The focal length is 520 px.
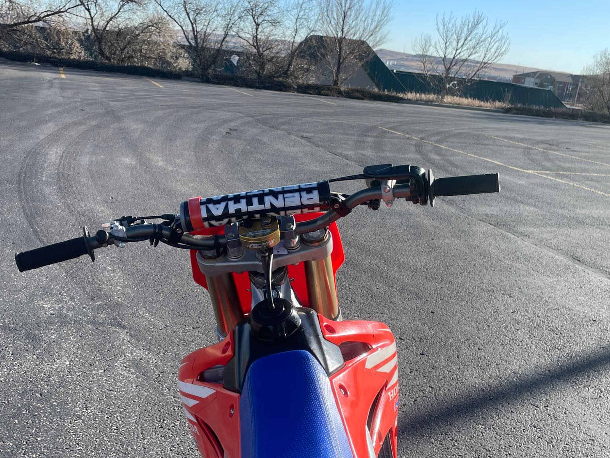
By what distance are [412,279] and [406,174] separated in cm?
304

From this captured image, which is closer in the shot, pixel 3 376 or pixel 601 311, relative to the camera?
pixel 3 376

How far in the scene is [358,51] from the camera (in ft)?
107

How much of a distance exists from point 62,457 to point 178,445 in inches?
21.1

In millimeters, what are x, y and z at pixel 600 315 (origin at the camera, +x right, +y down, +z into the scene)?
(2363, 695, 4192)

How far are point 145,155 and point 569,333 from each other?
6.71 metres

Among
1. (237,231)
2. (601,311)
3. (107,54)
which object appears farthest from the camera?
(107,54)

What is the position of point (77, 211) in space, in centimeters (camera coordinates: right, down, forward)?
(-245, -19, 556)

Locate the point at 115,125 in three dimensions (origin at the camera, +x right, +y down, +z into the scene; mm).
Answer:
(-3911, -2126, 10659)

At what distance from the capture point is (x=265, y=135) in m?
11.2

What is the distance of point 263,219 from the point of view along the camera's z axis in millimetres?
1682

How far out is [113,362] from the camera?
10.4 ft

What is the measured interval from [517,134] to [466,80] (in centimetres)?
2522

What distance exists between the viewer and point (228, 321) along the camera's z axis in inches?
79.8

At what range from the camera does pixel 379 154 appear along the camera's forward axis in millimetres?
10457

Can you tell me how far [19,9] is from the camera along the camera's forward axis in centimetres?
2864

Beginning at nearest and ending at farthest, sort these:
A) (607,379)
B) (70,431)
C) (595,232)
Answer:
(70,431)
(607,379)
(595,232)

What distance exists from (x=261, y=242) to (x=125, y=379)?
1.88m

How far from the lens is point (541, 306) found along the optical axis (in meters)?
4.29

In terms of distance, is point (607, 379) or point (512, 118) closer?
point (607, 379)

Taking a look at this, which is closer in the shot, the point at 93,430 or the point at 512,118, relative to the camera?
the point at 93,430

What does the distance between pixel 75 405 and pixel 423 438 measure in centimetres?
186

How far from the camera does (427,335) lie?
12.2 ft
